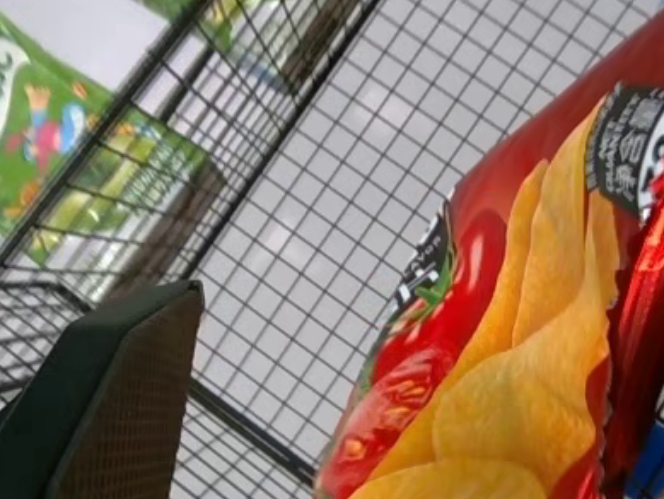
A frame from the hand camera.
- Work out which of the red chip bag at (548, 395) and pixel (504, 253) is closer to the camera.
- the red chip bag at (548, 395)
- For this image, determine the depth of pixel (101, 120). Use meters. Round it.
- ~0.19 meters
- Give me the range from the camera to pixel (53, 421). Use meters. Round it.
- ~0.07 meters
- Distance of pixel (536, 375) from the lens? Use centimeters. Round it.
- ~9 centimeters
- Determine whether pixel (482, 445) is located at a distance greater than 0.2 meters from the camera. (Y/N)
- N
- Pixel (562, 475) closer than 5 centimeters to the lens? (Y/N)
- N
